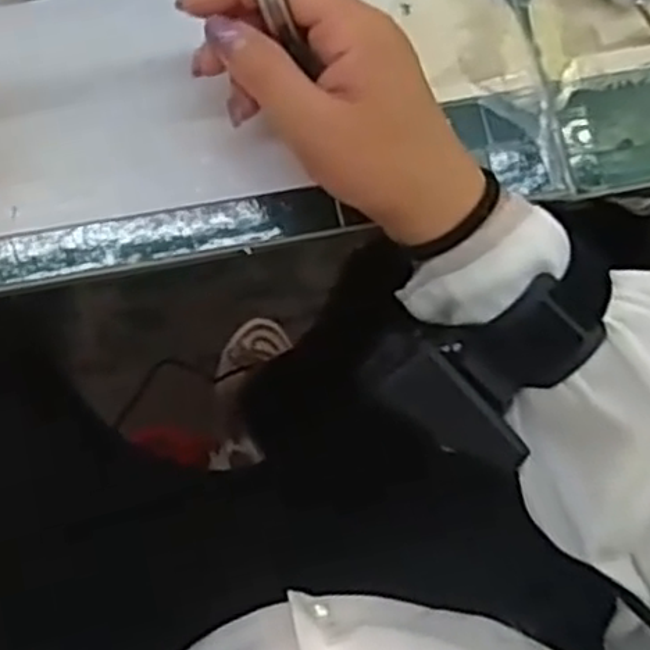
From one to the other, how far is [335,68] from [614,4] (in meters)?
0.16

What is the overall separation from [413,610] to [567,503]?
0.243 feet

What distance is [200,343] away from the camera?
989 mm

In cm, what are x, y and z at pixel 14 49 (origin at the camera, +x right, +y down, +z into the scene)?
(-14.0, -12.4, 36.0)

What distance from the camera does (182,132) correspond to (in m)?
0.37

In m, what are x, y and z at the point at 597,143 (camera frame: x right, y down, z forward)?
(0.119, -0.084, 0.407)

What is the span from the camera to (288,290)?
1.11 m

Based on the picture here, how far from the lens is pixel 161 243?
37.2cm

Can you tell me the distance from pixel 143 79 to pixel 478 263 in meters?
0.16

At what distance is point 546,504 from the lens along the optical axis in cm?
39.4

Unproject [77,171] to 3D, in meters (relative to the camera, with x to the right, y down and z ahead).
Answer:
(-0.111, -0.068, 0.370)

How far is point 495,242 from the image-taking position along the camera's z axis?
1.128 feet

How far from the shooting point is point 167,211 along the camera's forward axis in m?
0.38

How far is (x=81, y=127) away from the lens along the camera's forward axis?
0.37 m

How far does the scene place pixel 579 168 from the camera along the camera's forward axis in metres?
0.41
